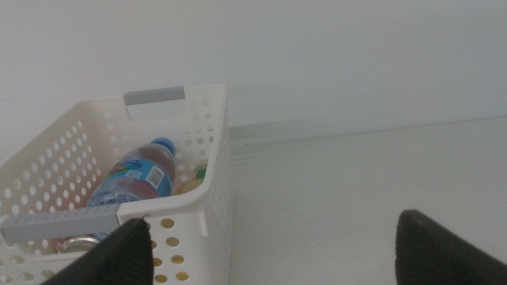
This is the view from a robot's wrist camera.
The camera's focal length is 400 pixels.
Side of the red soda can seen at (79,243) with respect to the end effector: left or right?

Left.

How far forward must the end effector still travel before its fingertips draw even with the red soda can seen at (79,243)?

11.0 centimetres.

